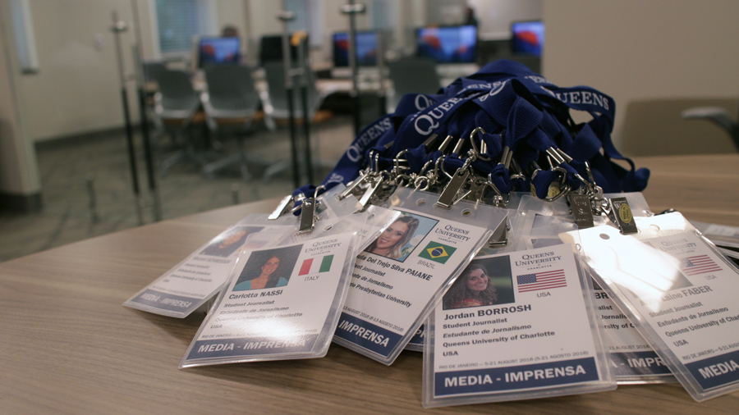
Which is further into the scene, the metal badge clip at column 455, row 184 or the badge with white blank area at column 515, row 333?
metal badge clip
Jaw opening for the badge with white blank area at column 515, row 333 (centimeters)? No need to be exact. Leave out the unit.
10
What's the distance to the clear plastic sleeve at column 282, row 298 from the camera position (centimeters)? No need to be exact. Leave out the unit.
43
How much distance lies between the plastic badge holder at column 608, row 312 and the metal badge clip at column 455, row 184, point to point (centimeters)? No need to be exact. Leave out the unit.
14
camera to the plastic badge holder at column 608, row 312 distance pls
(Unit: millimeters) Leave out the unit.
397
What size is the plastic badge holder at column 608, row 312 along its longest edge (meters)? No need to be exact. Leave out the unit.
0.13
